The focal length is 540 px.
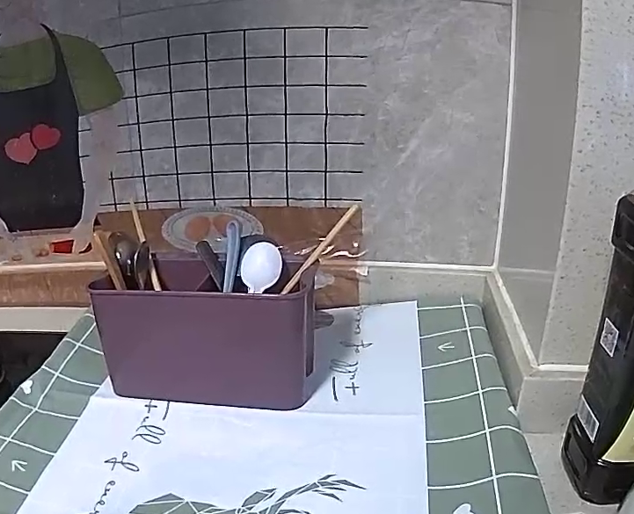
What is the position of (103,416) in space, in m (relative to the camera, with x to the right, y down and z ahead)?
(-0.191, 0.135, 0.437)

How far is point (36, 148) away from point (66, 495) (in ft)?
1.39

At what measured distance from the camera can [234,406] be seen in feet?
1.46

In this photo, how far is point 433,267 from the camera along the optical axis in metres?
0.59

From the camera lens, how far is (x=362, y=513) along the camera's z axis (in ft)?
1.09

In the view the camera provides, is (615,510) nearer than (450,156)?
Yes

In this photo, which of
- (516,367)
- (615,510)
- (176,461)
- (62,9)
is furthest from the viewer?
(62,9)

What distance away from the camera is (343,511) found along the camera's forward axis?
0.34m

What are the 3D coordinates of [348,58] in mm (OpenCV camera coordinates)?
(30, -203, 523)

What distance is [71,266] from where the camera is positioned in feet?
2.08

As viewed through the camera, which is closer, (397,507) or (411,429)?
(397,507)

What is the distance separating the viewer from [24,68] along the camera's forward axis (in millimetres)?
552

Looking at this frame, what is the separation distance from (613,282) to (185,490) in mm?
328

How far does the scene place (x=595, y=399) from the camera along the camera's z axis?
12.80 inches

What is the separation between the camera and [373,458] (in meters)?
0.39

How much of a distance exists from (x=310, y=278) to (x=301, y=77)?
0.732 ft

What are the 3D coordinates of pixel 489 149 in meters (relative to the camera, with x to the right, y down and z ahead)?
(0.176, -0.117, 0.539)

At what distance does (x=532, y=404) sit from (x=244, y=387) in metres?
0.24

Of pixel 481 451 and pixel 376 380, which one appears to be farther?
pixel 376 380

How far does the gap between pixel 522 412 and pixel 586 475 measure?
0.274 ft

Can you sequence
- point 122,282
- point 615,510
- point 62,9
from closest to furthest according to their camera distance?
point 615,510 < point 122,282 < point 62,9

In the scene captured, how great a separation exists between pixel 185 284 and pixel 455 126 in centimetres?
30.9

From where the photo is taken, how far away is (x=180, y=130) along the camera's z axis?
0.57 m
